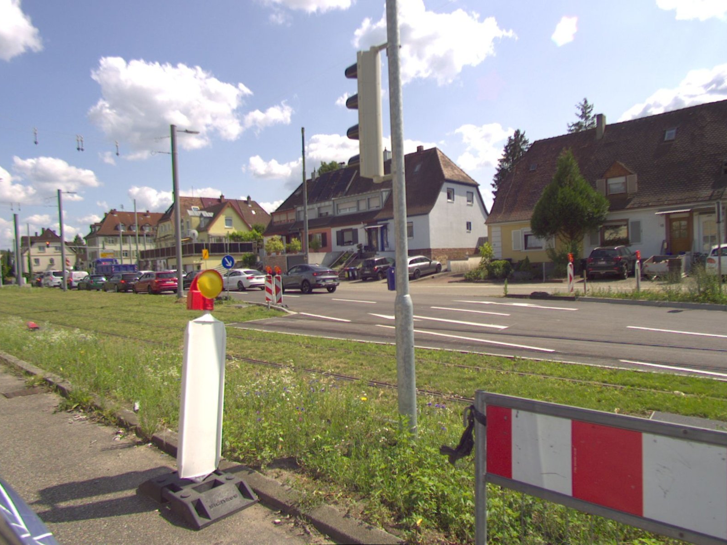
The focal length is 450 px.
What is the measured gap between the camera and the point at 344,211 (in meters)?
43.1

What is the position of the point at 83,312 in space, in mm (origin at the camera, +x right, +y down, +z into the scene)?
(-12401, 1741, 20165)

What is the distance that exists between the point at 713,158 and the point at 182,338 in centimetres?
2784

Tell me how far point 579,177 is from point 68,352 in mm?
26077

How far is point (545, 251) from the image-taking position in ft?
95.4

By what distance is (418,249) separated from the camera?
3595 centimetres

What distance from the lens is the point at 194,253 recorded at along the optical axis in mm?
50626

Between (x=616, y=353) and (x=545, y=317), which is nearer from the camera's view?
(x=616, y=353)

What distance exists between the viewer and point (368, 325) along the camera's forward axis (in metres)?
12.1

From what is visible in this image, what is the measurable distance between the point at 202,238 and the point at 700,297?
187ft

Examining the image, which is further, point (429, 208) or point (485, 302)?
point (429, 208)

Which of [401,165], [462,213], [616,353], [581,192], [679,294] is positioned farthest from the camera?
[462,213]

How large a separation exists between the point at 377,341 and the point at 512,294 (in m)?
9.47

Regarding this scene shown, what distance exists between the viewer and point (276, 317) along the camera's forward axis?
1498 centimetres

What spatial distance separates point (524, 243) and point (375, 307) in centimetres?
1770

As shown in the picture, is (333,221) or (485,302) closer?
(485,302)

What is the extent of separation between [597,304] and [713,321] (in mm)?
4180

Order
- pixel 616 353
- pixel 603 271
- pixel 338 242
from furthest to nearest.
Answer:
pixel 338 242 → pixel 603 271 → pixel 616 353

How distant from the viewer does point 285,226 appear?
49087mm

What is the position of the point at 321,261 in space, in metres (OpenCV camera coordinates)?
(-3.59, -0.91, 38.41)

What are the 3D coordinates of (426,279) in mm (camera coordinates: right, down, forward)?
(4309, 500, 30898)

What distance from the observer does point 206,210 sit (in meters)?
65.8

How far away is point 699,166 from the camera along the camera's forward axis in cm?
2447
